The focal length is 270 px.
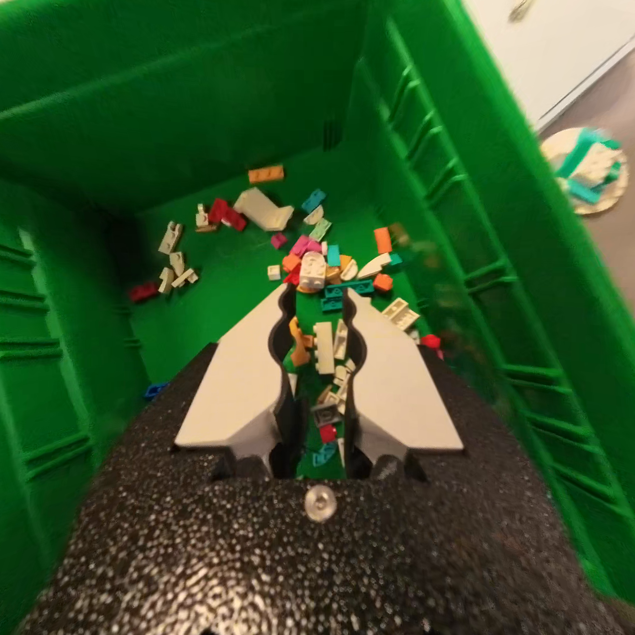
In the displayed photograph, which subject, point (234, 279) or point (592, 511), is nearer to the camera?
point (592, 511)

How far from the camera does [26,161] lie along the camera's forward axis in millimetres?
131

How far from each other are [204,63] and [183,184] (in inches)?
2.92

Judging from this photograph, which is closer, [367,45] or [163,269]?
[367,45]

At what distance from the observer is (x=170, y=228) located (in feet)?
0.593

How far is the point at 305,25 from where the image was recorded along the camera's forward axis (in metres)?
0.120

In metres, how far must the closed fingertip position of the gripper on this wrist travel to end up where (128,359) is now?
0.125

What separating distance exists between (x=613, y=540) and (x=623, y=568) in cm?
1.2

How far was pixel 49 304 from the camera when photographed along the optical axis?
0.131 m

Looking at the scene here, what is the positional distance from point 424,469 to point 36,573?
136 mm

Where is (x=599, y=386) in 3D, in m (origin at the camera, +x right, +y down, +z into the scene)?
(0.096, 0.023, 0.091)

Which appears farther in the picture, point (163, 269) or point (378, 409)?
point (163, 269)

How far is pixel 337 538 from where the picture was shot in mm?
45

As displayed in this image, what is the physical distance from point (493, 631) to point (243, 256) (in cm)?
18.6

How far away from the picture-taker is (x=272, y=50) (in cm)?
12.4

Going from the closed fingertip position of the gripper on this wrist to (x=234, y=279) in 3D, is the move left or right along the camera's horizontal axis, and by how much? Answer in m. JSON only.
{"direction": "left", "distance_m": 0.057}

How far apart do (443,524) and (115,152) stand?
8.05 inches

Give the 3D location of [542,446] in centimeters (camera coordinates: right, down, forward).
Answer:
(10.5, 6.0, 12.4)

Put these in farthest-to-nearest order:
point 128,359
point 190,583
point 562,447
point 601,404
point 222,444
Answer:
point 128,359, point 562,447, point 601,404, point 222,444, point 190,583

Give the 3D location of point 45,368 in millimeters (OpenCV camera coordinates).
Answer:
(-122, 23, 120)

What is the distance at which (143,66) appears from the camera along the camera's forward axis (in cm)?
11.3

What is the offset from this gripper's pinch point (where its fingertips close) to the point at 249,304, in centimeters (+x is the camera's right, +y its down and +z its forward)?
(-4.7, 0.6, 2.9)

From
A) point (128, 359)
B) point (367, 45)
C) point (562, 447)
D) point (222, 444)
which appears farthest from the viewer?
point (128, 359)

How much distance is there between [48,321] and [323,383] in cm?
14.7

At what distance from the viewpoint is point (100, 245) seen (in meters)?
0.179

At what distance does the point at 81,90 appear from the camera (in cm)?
11.3

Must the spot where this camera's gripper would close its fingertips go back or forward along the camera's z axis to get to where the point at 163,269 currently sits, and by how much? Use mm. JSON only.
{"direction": "forward", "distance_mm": 22}
